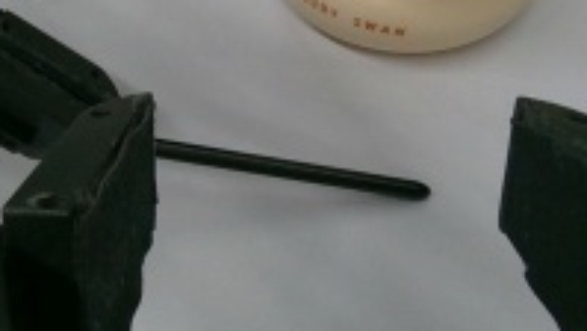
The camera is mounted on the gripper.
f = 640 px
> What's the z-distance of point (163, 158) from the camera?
20.5 centimeters.
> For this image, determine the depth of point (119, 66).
23.5 centimeters.
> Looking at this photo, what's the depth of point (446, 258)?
19.0 centimeters.
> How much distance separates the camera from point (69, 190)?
7.1 centimeters.
